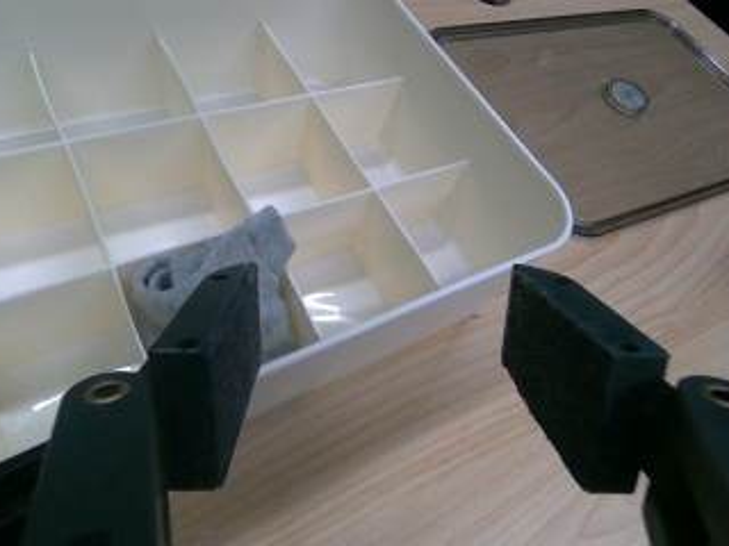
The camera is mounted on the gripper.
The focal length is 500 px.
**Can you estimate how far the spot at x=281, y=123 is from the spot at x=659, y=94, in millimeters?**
352 mm.

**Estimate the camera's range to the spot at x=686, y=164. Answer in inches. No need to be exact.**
15 in.

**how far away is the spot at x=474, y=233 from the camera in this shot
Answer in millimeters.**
255 mm.

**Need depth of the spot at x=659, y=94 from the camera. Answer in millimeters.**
429 mm.

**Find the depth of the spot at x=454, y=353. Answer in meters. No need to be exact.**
0.25 m.

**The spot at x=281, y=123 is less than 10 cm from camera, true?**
No.

